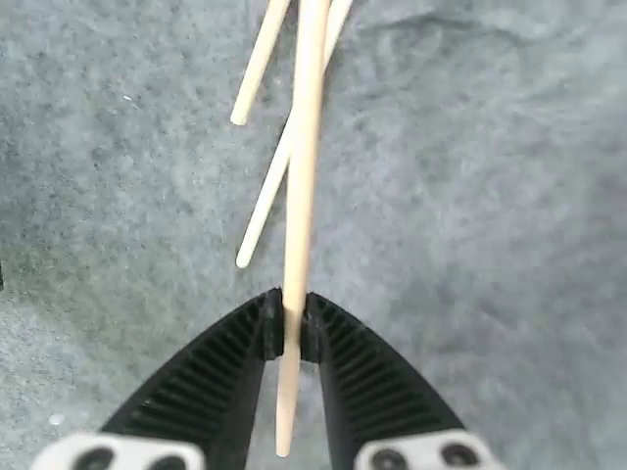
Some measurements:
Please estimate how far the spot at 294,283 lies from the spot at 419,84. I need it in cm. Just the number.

9.2

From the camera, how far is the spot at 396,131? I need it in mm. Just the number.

172

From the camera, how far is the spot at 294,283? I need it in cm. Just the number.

12.1

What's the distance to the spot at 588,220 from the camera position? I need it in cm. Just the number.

18.5

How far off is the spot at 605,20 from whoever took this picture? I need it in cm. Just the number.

14.9

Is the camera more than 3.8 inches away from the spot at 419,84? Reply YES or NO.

YES

